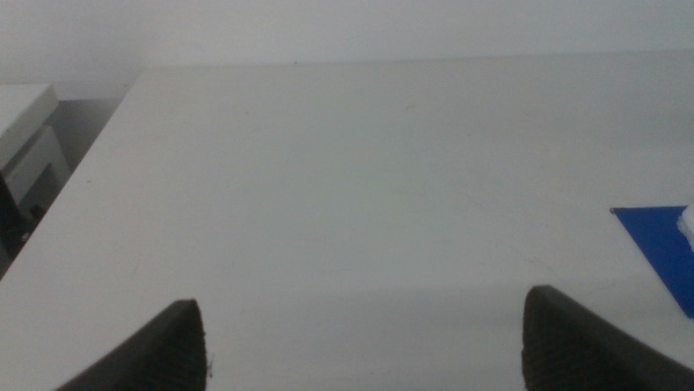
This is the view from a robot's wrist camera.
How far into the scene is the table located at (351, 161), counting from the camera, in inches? 17.3
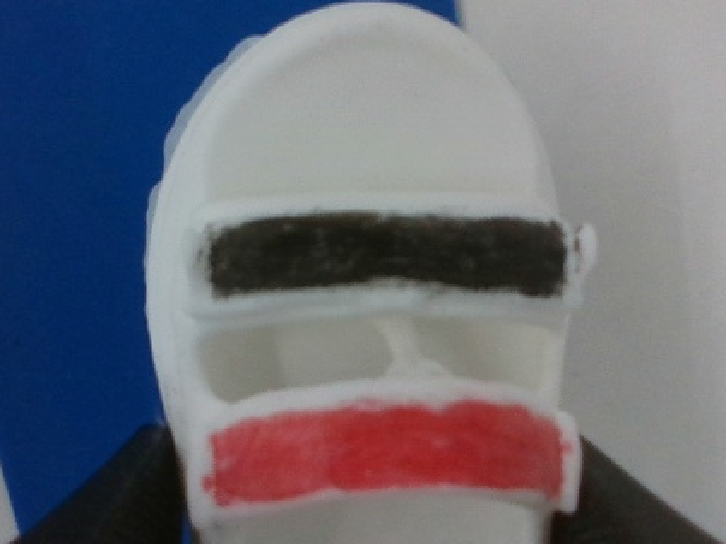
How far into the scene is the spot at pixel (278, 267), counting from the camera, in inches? 3.6
